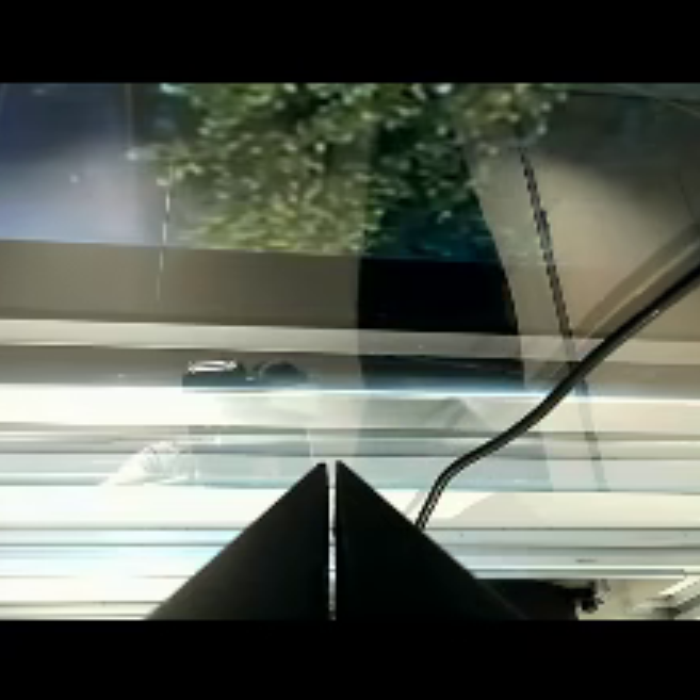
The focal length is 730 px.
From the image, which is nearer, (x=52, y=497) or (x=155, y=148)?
(x=155, y=148)

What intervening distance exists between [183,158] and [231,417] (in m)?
0.198

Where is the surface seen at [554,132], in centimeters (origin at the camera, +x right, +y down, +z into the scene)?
(7.8, -8.3, 29.2)

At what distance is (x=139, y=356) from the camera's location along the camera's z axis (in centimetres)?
41.6

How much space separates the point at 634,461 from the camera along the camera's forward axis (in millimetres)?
517

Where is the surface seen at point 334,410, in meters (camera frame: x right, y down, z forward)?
(-0.010, 0.038, 0.456)

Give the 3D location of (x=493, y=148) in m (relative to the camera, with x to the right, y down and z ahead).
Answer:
(0.055, -0.077, 0.292)

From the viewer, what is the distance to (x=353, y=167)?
293mm

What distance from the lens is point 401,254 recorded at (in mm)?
352

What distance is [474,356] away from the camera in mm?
439

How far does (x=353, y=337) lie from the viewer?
0.417 m

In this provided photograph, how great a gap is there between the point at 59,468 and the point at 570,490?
348 millimetres

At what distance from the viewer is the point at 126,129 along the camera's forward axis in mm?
268

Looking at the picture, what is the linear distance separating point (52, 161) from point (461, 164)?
159mm

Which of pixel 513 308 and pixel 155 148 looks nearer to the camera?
pixel 155 148

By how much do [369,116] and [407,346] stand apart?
0.590 feet

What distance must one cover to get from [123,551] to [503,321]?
31.9cm

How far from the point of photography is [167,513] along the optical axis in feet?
1.635

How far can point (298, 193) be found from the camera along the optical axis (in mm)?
307

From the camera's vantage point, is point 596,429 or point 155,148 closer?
point 155,148
